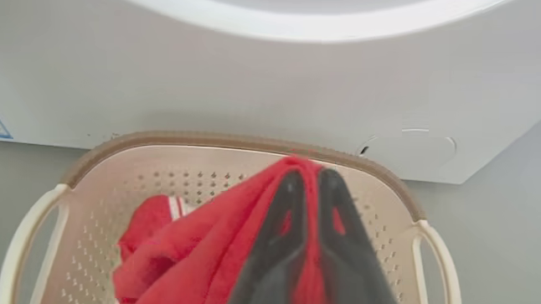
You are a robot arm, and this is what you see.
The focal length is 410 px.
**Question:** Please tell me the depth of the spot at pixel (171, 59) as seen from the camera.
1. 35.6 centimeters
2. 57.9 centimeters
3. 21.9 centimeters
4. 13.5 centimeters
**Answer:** 1. 35.6 centimeters

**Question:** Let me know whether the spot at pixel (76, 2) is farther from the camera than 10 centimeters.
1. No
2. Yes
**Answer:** 2. Yes

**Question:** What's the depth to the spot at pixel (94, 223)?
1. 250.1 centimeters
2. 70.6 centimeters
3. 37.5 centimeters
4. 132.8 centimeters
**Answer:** 3. 37.5 centimeters

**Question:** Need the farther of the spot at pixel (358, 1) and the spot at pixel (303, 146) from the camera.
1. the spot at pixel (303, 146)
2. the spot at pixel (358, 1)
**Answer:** 1. the spot at pixel (303, 146)

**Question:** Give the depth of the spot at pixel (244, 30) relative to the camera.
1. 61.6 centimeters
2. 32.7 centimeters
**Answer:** 2. 32.7 centimeters

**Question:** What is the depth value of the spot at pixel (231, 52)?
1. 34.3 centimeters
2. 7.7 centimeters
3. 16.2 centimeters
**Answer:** 1. 34.3 centimeters

